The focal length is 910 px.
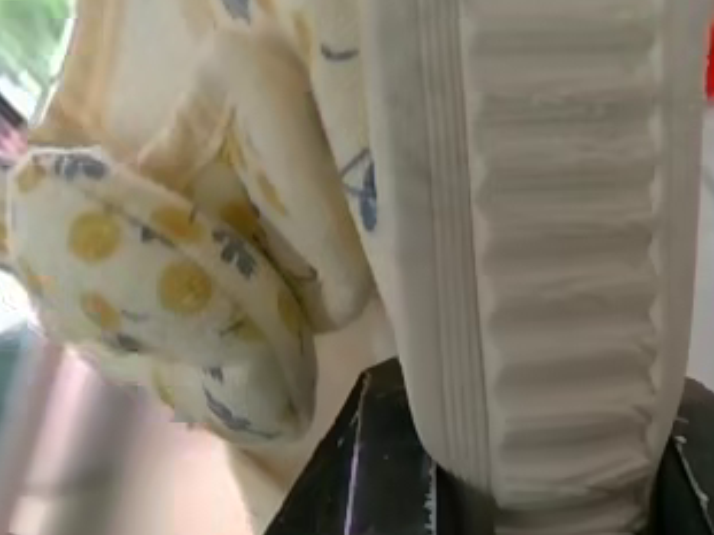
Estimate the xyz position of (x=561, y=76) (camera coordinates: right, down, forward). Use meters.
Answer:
(0.013, -0.012, 0.057)

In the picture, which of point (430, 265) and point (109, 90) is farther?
point (109, 90)

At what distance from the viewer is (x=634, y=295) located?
5.9 centimetres

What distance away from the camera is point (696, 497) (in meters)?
0.06

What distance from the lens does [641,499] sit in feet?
0.21

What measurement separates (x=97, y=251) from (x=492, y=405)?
6.4 cm

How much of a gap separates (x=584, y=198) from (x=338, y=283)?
1.99 inches

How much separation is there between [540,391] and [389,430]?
0.044 feet

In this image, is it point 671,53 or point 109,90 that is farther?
point 109,90

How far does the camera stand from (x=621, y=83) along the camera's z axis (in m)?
0.06

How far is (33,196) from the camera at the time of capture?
0.380ft

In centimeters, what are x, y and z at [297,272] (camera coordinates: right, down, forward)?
(-0.7, 0.1, 10.9)

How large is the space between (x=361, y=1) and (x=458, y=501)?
0.113ft

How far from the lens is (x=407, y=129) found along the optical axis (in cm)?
5.8

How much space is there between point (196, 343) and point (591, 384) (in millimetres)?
58

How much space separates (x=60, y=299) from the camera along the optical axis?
0.388 ft

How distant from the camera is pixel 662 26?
0.06m

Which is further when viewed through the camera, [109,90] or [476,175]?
[109,90]

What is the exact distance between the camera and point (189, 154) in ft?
0.38

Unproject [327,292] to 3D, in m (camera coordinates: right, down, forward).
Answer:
(-0.003, 0.003, 0.107)
